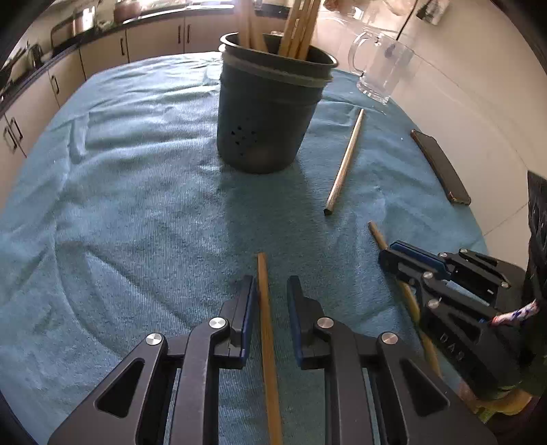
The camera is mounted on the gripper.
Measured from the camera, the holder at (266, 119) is 13 centimetres away.
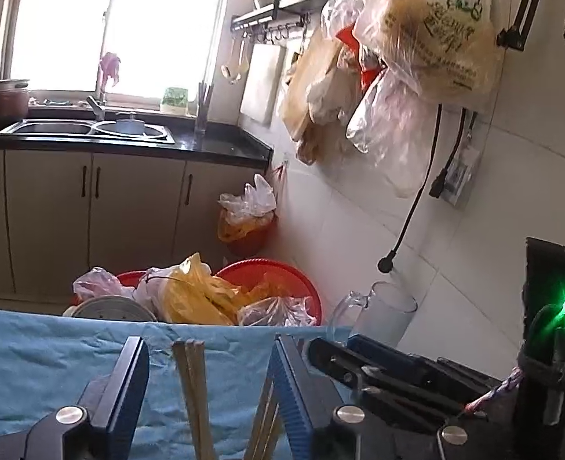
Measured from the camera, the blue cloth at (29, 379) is 34 centimetres away.
